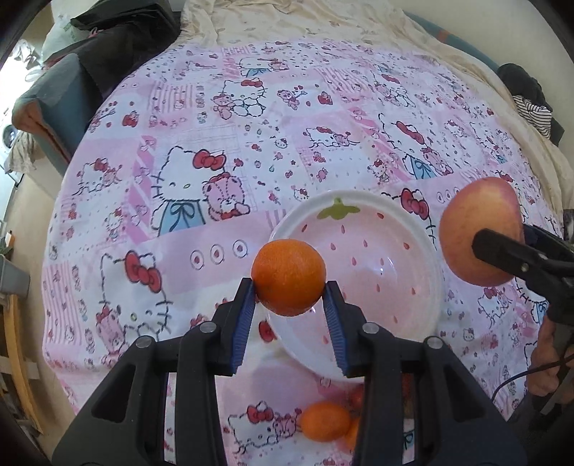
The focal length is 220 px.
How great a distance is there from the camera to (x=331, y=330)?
0.092 m

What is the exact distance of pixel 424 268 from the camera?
21.9 cm

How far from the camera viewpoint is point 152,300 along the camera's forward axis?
178 millimetres

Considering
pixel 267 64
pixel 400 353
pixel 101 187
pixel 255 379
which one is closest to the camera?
pixel 400 353

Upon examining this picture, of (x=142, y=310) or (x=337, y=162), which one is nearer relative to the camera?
(x=142, y=310)

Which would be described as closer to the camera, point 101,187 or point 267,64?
point 101,187

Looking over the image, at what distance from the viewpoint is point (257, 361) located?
6.68 inches

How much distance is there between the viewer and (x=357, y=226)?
244 millimetres

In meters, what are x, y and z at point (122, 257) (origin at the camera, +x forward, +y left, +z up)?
(0.174, 0.165, -0.027)

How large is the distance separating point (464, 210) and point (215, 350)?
15.6 cm

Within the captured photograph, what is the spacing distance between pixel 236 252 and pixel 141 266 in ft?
0.322

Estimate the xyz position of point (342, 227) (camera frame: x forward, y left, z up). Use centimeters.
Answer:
(24.3, -6.0, 0.3)

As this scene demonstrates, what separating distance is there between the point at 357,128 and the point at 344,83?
14.7 cm

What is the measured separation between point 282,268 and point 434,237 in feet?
0.775

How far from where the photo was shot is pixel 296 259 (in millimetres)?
110

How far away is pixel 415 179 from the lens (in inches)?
10.36

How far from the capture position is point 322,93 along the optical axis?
1.110 feet
